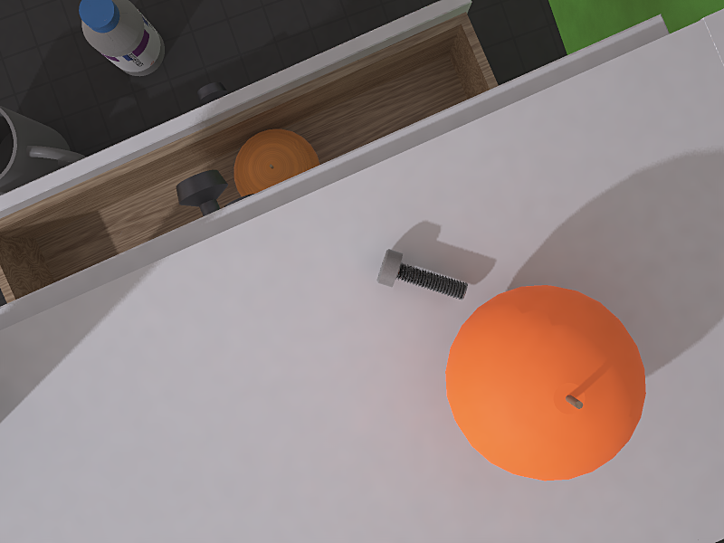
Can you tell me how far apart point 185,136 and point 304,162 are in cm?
10.5

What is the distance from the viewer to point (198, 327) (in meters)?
0.29

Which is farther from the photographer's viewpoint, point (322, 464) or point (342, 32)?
point (342, 32)

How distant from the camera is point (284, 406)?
0.955 ft

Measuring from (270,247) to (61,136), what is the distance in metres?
0.48

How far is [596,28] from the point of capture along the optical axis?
0.95m

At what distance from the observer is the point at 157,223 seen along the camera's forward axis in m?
0.66

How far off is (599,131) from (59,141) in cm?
54.7

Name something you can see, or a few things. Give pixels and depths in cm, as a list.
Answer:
- bolt (417, 276): 28.0 cm

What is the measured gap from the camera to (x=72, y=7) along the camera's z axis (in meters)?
0.68

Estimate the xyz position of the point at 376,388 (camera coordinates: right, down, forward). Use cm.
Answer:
(0.6, 5.1, 29.1)

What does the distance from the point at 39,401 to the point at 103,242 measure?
15.68 inches

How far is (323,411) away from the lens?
291 mm

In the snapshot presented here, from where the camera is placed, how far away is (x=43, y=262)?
65.7 cm

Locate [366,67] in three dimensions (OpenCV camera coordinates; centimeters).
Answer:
(0.4, -17.6, 57.8)

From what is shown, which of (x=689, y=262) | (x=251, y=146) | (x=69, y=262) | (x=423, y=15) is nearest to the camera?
(x=689, y=262)

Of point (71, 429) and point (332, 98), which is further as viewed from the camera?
point (332, 98)

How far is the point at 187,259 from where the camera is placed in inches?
11.42
